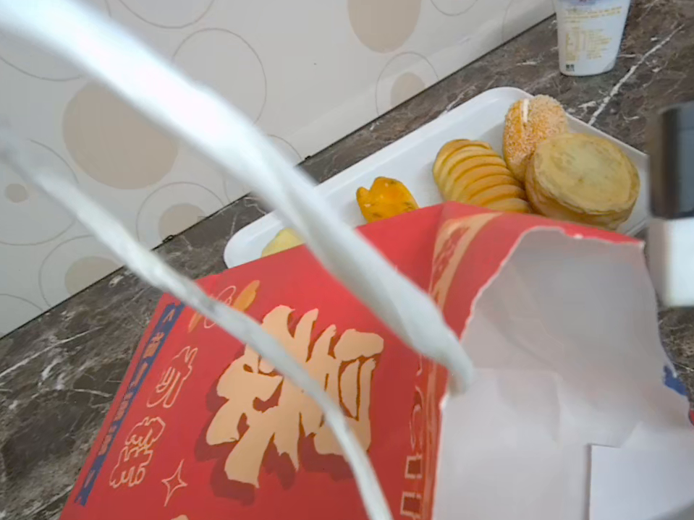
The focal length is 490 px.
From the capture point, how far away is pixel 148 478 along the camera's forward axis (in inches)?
7.31

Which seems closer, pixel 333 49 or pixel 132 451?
pixel 132 451

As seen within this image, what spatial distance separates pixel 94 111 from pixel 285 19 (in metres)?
0.217

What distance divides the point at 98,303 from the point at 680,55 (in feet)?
2.301

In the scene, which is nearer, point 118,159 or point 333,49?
point 118,159

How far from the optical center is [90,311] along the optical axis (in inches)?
21.18

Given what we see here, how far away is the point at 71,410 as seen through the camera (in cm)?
45.2

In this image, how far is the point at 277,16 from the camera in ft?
1.911

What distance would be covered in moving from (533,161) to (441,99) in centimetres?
25.5

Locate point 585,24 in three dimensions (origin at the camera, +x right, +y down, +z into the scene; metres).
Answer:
(0.266, -0.241, 0.537)

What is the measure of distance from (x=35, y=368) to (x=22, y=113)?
0.727ft

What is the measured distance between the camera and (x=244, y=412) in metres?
0.169

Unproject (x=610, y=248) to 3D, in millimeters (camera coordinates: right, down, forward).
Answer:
(72, -3, 124)

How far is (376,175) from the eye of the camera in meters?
0.552

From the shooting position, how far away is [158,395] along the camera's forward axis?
217mm

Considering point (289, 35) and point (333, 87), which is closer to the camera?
point (289, 35)

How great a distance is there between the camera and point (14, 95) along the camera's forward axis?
51.0 centimetres

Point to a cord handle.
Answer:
(368, 275)
